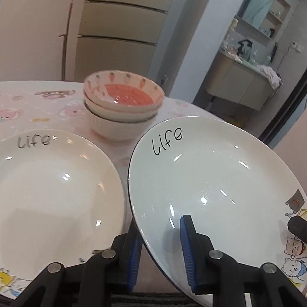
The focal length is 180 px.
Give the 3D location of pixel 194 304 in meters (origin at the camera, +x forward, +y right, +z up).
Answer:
(0.136, 0.042, -0.155)

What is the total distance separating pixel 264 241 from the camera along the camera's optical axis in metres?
0.140

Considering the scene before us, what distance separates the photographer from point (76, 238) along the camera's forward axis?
0.157 m

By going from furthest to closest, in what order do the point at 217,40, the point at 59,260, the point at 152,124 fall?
the point at 217,40
the point at 152,124
the point at 59,260

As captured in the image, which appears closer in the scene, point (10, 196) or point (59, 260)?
point (59, 260)

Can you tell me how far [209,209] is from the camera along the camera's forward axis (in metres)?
0.153

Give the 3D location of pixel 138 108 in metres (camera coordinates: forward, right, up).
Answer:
(0.227, -0.019, 0.058)

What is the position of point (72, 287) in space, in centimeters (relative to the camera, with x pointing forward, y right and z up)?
(5.6, -3.6, -5.6)

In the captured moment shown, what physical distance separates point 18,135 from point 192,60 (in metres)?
1.348

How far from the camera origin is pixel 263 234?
14.5 cm

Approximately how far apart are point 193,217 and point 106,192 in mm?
101

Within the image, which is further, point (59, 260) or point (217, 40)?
point (217, 40)

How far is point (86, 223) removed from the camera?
171mm

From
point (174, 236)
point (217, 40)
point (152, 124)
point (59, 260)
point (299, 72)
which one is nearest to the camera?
point (174, 236)

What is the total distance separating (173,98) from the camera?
1493 millimetres

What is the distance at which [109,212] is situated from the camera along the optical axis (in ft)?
0.566

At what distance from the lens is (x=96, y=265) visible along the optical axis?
64 millimetres

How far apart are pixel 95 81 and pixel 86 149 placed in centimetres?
12.2

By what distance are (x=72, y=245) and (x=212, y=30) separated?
145.2 centimetres

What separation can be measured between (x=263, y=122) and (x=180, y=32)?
136.5 centimetres

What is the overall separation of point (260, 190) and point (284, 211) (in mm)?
40

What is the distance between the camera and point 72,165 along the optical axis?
219mm

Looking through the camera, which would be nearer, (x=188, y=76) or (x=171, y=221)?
(x=171, y=221)
